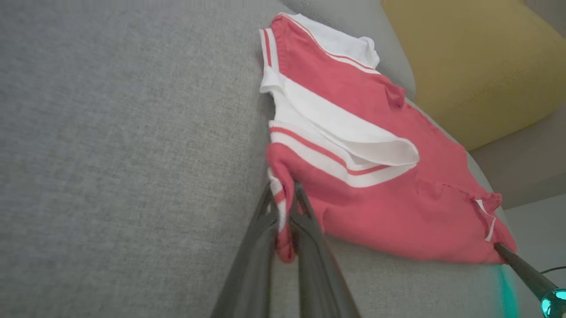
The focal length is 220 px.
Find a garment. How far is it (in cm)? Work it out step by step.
Position in the image: (398, 197)
Edge pixels: (263, 54), (436, 259)
Span in the image = √((436 - 263)² + (259 - 54)²) = 268 px
Real span ≈ 22.1 cm
Depth = focal length × real span / span in the image = 220 × 22.1 / 268 = 18.1 cm
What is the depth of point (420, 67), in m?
0.739
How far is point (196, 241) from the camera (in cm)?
9.7
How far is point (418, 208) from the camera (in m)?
0.192
